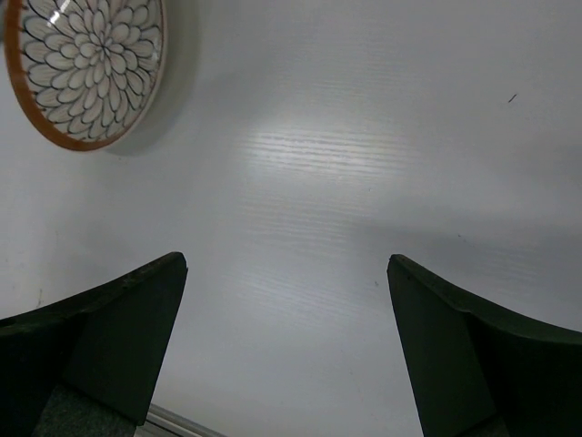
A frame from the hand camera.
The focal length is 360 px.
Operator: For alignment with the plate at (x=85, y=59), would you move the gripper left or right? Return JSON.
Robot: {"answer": "left"}
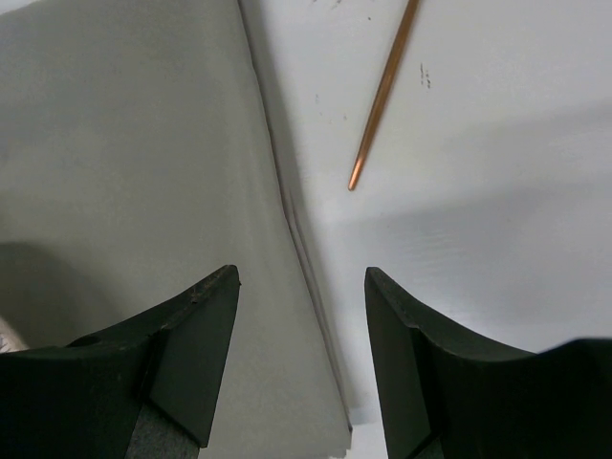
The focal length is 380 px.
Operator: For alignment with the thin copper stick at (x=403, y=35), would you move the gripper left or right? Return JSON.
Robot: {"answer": "right"}
